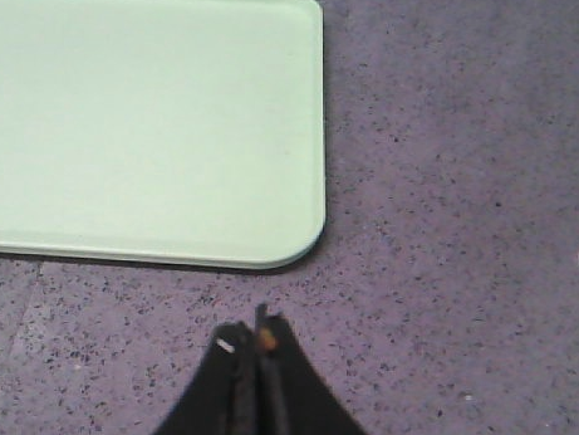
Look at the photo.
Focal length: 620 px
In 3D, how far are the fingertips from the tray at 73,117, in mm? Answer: The gap from the gripper tips to the tray at 73,117 is around 297 millimeters.
